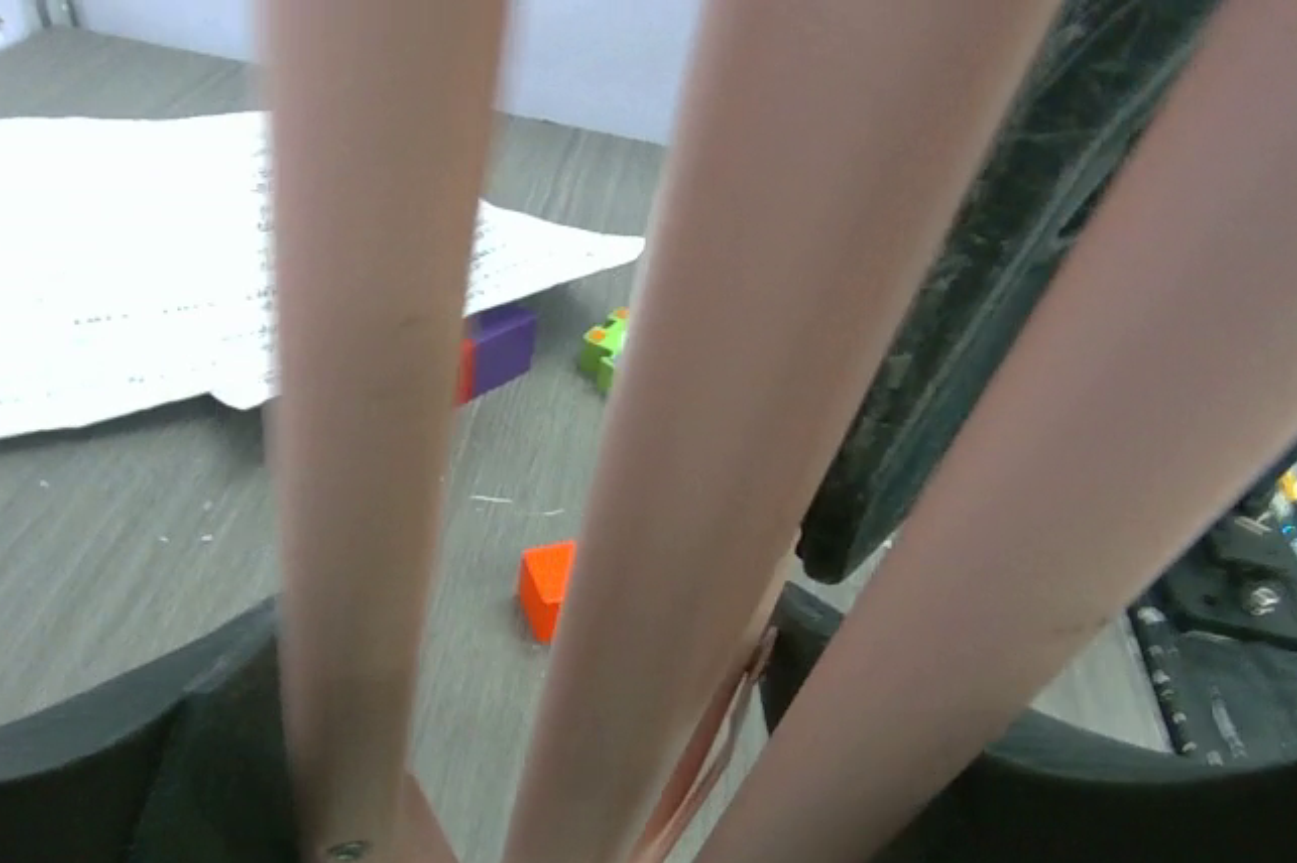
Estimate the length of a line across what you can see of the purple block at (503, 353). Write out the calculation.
Actual span ≈ 3.6 cm
Edges: (503, 307), (503, 384)
Span in the image = 384 − 307 = 77 px
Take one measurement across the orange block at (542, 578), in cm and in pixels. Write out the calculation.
Actual span ≈ 3.1 cm
Edges: (531, 629), (550, 545)
Span in the image = √((550 − 531)² + (629 − 545)²) = 86 px
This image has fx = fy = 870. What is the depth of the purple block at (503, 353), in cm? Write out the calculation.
Depth = focal length × actual span / span in the image = 870 × 3.6 / 77 = 40.7 cm
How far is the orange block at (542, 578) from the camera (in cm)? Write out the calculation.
Depth = focal length × actual span / span in the image = 870 × 3.1 / 86 = 31.4 cm
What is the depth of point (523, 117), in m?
0.63
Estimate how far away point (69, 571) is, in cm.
31.0
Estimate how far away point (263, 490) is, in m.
0.35
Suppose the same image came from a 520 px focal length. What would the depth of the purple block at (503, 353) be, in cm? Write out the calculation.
Depth = focal length × actual span / span in the image = 520 × 3.6 / 77 = 24.3 cm
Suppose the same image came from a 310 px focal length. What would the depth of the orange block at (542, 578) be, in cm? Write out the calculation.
Depth = focal length × actual span / span in the image = 310 × 3.1 / 86 = 11.2 cm
